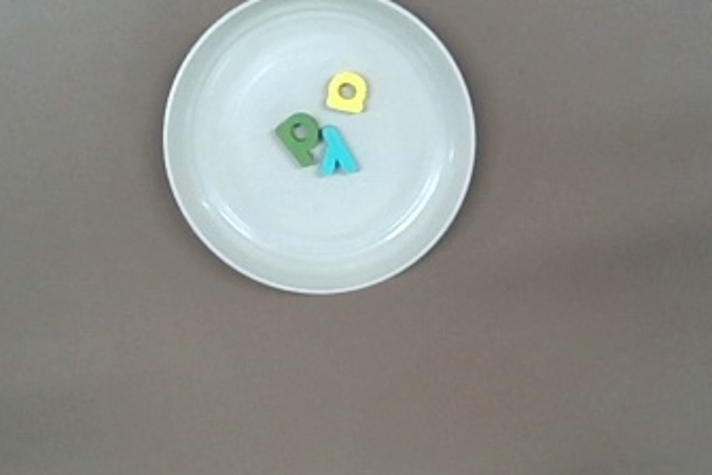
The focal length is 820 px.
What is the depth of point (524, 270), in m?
0.573
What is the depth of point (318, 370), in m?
0.588
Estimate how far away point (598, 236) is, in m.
0.568
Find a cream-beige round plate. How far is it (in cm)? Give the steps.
Pixel: (229, 213)
Edge pixels: (164, 139), (475, 139)
Span in the image = 475 − 164 = 311 px
Real span ≈ 20.0 cm
Distance from the camera = focal length × real span ÷ span in the image = 820 × 20.0 ÷ 311 = 52.7 cm
